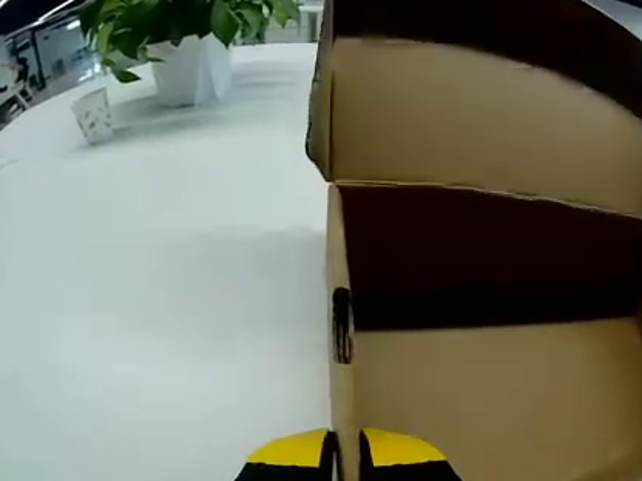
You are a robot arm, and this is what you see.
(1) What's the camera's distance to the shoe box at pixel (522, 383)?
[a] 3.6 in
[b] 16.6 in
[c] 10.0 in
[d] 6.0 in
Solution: [d] 6.0 in
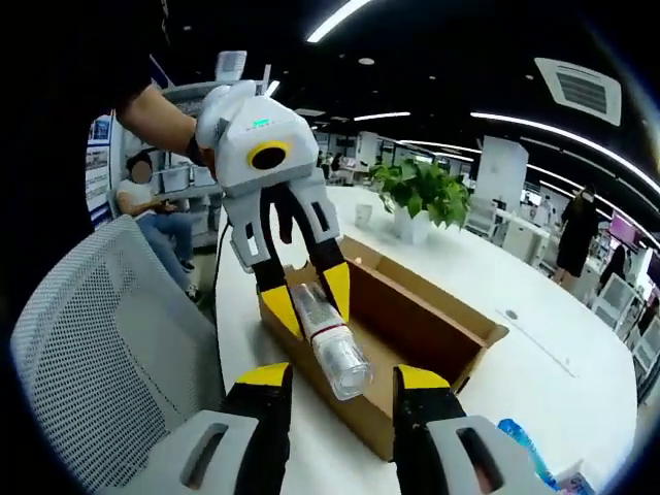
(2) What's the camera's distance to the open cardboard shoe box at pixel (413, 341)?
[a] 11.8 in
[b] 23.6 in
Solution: [a] 11.8 in
